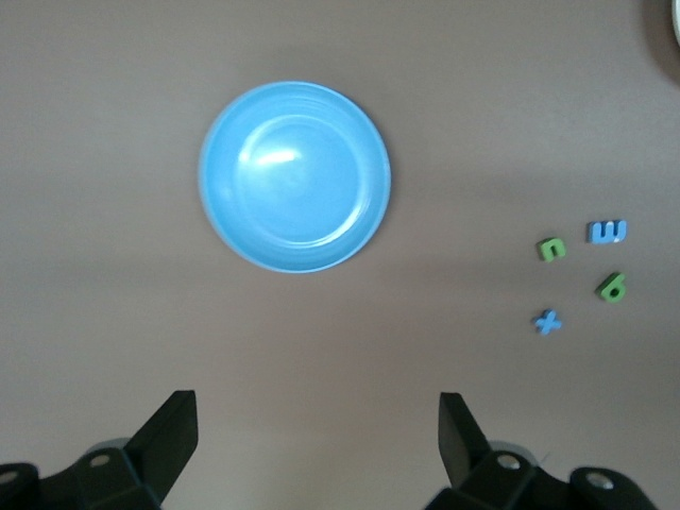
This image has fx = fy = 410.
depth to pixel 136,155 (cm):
46
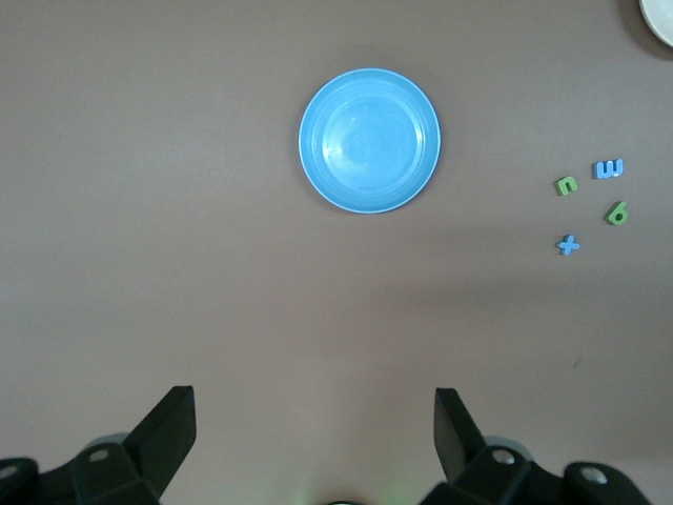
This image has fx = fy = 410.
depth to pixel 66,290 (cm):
66
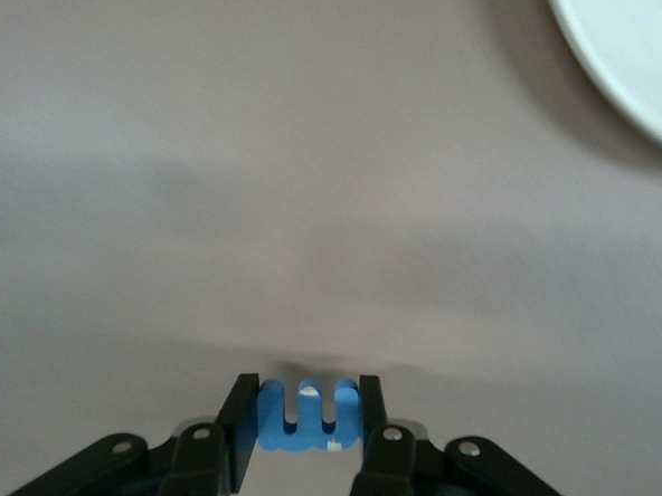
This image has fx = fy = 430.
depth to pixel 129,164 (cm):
17
